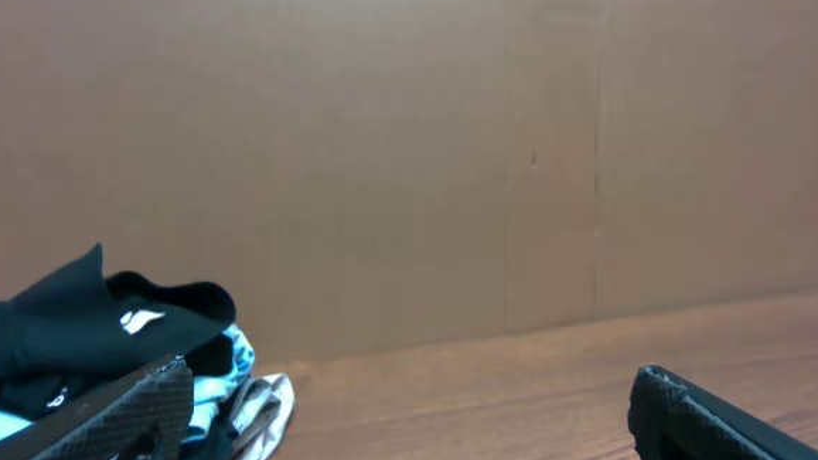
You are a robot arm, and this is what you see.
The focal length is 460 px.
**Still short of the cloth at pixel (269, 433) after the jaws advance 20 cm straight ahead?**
yes

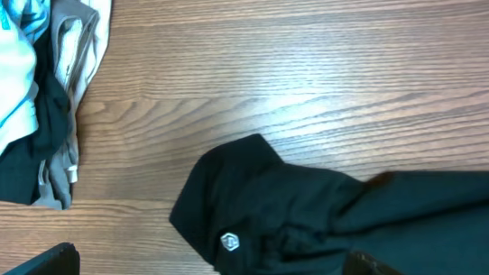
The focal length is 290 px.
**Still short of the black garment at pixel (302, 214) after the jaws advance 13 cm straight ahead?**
yes

